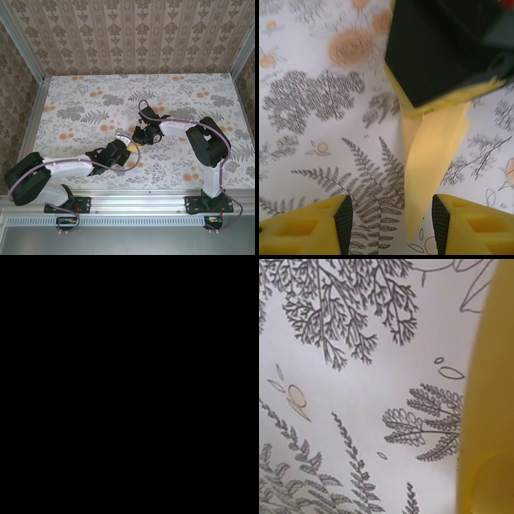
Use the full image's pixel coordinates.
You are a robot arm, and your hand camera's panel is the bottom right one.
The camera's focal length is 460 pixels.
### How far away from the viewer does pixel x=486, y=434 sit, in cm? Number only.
8.5

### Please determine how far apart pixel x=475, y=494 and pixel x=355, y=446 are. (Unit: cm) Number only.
4.4

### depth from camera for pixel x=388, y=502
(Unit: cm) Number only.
13.0

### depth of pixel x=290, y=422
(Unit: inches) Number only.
5.9

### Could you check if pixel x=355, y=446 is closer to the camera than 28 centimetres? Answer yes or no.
yes

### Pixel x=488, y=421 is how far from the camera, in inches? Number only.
3.3

